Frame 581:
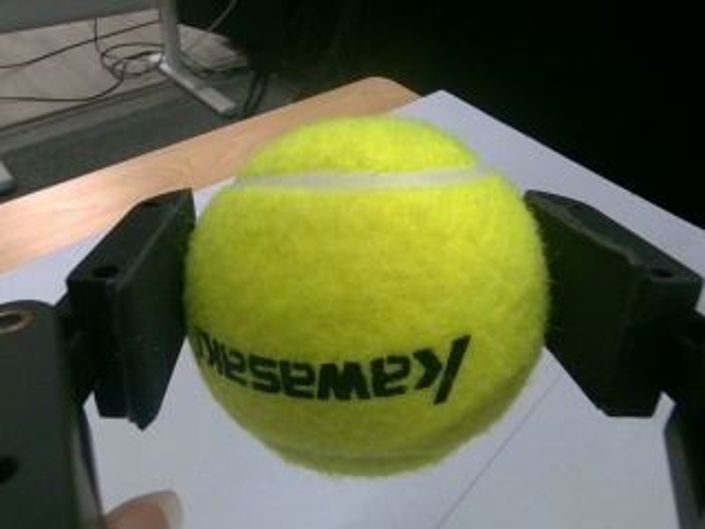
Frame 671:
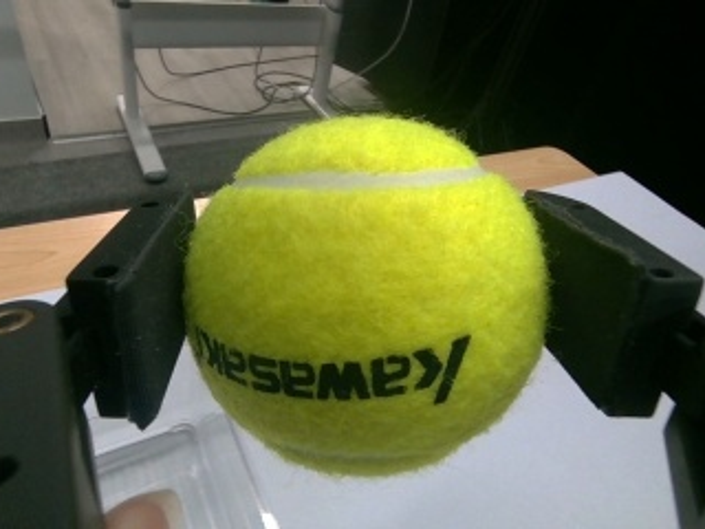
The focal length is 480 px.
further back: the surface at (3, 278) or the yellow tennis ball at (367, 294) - The surface at (3, 278).
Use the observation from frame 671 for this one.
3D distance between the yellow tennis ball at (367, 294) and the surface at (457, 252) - 1.6 centimeters.
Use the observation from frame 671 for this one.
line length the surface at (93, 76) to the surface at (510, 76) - 165.9 centimeters.
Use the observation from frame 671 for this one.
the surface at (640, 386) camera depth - 8.6 centimeters.
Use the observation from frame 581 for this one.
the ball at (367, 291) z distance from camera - 7.3 centimeters.
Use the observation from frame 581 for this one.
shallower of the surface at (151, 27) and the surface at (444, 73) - The surface at (444, 73).
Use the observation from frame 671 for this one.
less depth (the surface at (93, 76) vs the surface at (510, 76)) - The surface at (510, 76).
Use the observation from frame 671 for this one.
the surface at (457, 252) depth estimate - 7.7 centimeters.
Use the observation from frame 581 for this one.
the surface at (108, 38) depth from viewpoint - 212.0 centimeters.
